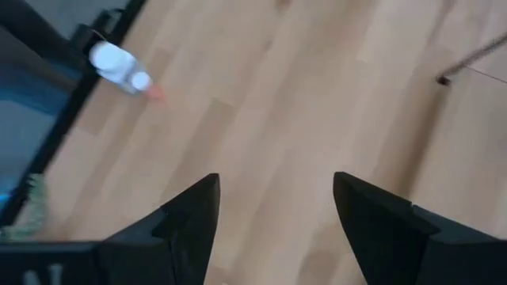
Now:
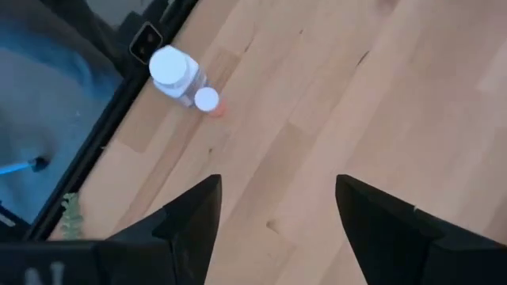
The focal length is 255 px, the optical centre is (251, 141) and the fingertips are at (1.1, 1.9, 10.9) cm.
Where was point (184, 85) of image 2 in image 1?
[122, 72]
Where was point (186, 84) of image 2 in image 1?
[123, 70]
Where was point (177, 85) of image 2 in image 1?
[116, 71]
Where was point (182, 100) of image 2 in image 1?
[124, 85]
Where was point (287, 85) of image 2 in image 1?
[210, 71]
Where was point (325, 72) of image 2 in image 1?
[239, 58]
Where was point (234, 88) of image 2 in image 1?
[169, 77]
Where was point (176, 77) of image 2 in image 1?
[113, 64]
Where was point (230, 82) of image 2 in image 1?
[166, 74]
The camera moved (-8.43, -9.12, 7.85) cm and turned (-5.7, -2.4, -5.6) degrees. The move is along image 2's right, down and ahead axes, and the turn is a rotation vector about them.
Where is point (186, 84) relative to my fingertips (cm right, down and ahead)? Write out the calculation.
In image 1: (123, 70)
Lens distortion: small
Without the rotation = (123, 70) rotated by (5.7, 2.4, 5.6) degrees = (141, 32)
Parallax in y = 32 - 84 = -52 px
Pixels from centre = 32 - 141 = -109 px
Depth = (focal length * move down - pixels from centre * move ahead) / parallax = (255 * (-9.12) - (-109) * 7.85) / (-52) = (-2325.6 - (-855.65)) / (-52) = -1469.95 / (-52) = 28.3 cm
Right of the camera = (x - centre x) * depth / focal length = (186 - 251) * 28.3 / 255 = -7.2 cm
Down from the camera = (y - centre y) * depth / focal length = (84 - 141) * 28.3 / 255 = -6.3 cm
From the fingertips = (right, down, depth) - fingertips = (-7.2, -6.3, 28.3) - (1.1, 1.9, 10.9) = (-8.3, -8.2, 17.4) cm
Between the fingers? no
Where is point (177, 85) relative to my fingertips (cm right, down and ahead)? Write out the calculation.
In image 1: (116, 71)
Lens distortion: small
Without the rotation = (116, 71) rotated by (5.7, 2.4, 5.6) degrees = (134, 32)
Parallax in y = 32 - 85 = -53 px
Pixels from centre = 32 - 141 = -109 px
Depth = (focal length * move down - pixels from centre * move ahead) / parallax = (255 * (-9.12) - (-109) * 7.85) / (-53) = (-2325.6 - (-855.65)) / (-53) = -1469.95 / (-53) = 27.7 cm
Right of the camera = (x - centre x) * depth / focal length = (177 - 251) * 27.7 / 255 = -8.0 cm
Down from the camera = (y - centre y) * depth / focal length = (85 - 141) * 27.7 / 255 = -6.1 cm
From the fingertips = (right, down, depth) - fingertips = (-8.0, -6.1, 27.7) - (1.1, 1.9, 10.9) = (-9.1, -8.0, 16.8) cm
Between the fingers? no
